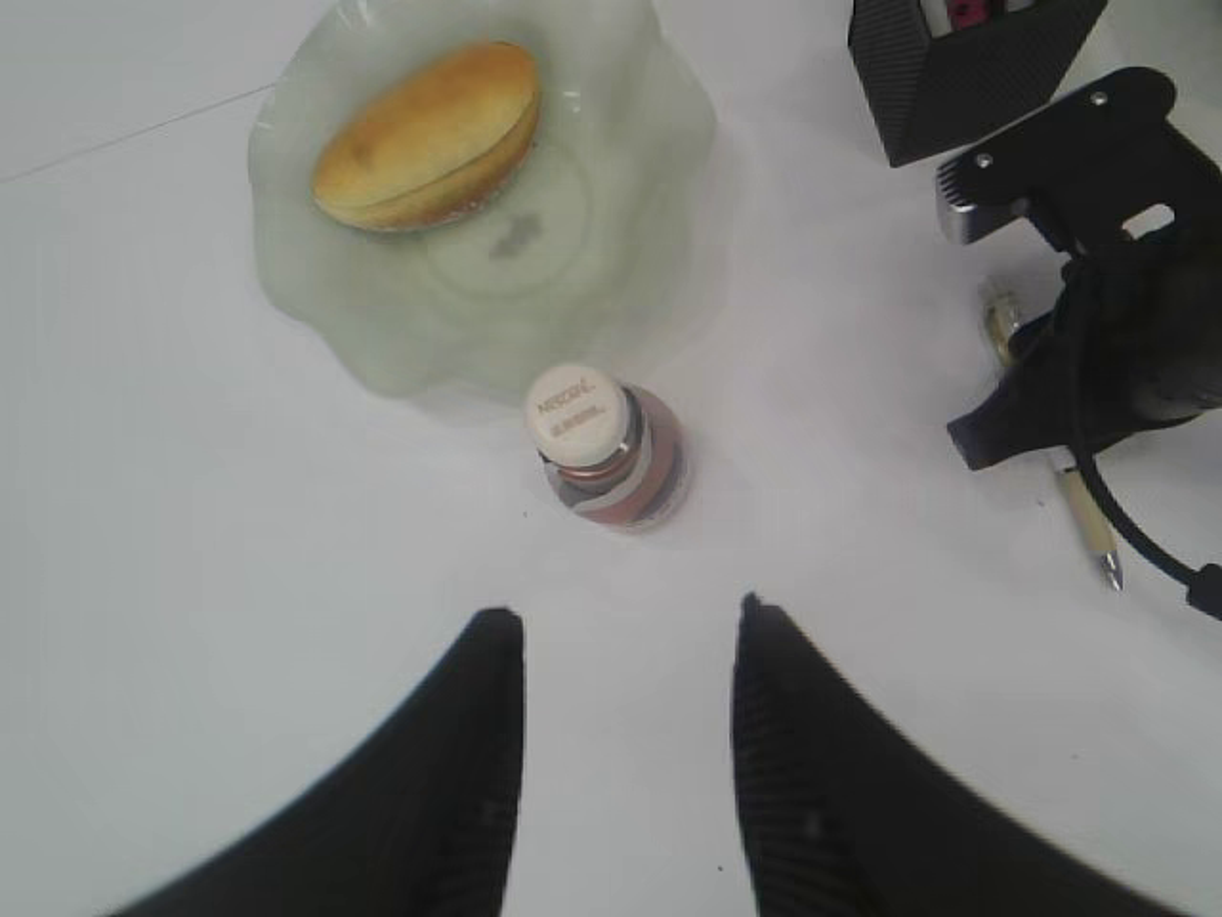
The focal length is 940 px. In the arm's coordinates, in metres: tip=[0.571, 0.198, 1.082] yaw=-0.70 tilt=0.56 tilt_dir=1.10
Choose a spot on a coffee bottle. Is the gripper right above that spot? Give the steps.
Coffee bottle: pixel (602, 449)
Where the gripper would land: (716, 616)
Gap right in the picture: about -0.029 m
Gap up in the picture: about 0.054 m
Picture right, in the arm's axes = (cos(yaw), sin(yaw)) = (cos(-0.70), sin(-0.70)) = (0.765, -0.644)
Picture up, in the arm's axes = (-sin(yaw), cos(yaw)) = (0.644, 0.765)
Move = gap right * picture right + gap up * picture up = -0.029 * (0.765, -0.644) + 0.054 * (0.644, 0.765) = (0.013, 0.060) m
New position = tip + move = (0.571, 0.198) + (0.013, 0.060) = (0.584, 0.258) m
Distance to move = sqrt(0.013^2 + 0.060^2) = 0.061 m
Lined up (within 0.02 m)? 0.061 >= 0.02, so no
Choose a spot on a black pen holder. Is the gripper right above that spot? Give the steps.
Black pen holder: pixel (965, 65)
Where the gripper would land: (716, 616)
Gap right in the picture: about 0.102 m
Gap up in the picture: about 0.218 m
Picture right, in the arm's axes = (cos(yaw), sin(yaw)) = (cos(-0.70), sin(-0.70)) = (0.765, -0.644)
Picture up, in the arm's axes = (-sin(yaw), cos(yaw)) = (0.644, 0.765)
Move = gap right * picture right + gap up * picture up = 0.102 * (0.765, -0.644) + 0.218 * (0.644, 0.765) = (0.218, 0.101) m
New position = tip + move = (0.571, 0.198) + (0.218, 0.101) = (0.789, 0.299) m
Distance to move = sqrt(0.218^2 + 0.101^2) = 0.240 m
Lined up (within 0.02 m)? 0.240 >= 0.02, so no
